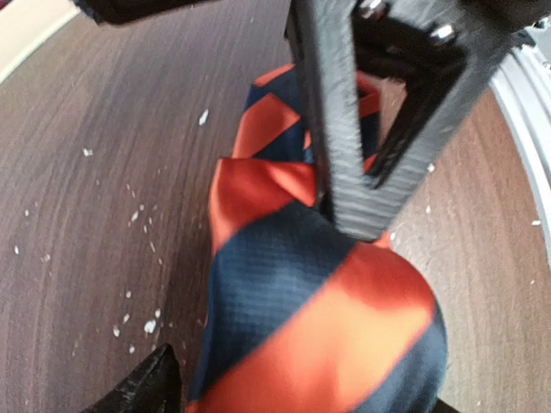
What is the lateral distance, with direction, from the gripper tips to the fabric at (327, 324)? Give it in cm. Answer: 1.0 cm right or so.
